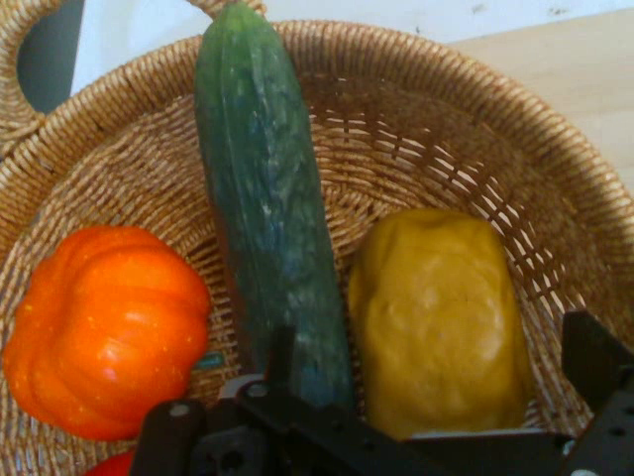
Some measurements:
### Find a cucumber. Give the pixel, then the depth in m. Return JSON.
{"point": [272, 213], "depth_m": 0.185}

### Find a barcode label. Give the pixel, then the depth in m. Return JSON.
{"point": null, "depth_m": null}

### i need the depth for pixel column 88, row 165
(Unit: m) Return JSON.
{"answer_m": 0.239}

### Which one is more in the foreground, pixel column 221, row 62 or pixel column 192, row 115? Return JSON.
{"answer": "pixel column 221, row 62"}

